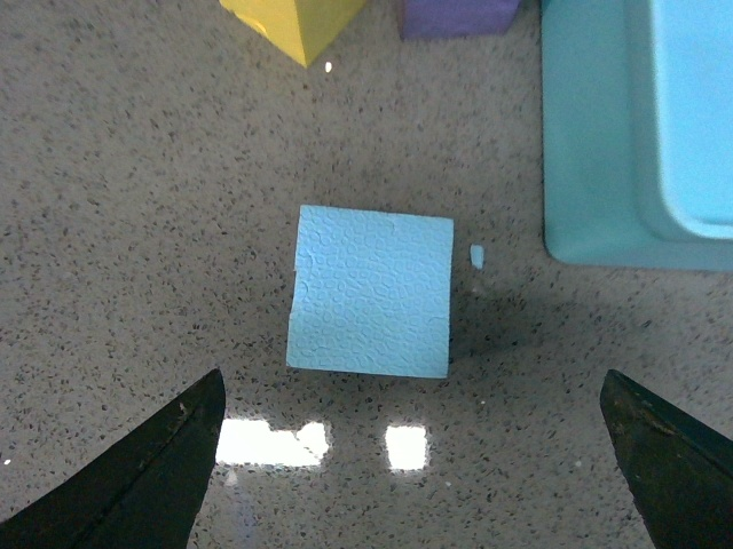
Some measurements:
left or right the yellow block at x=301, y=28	Left
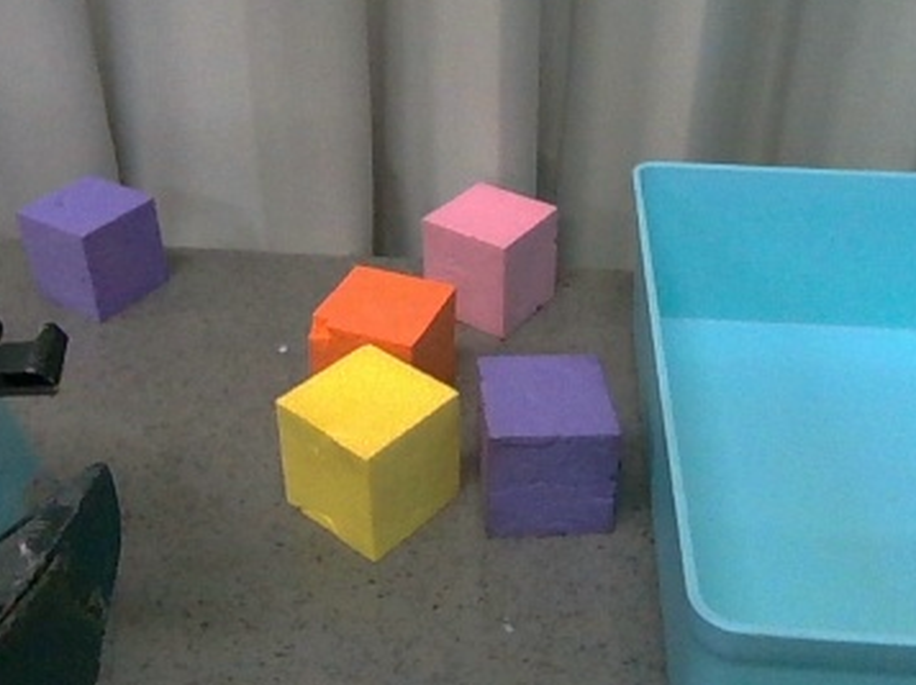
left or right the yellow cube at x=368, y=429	Left
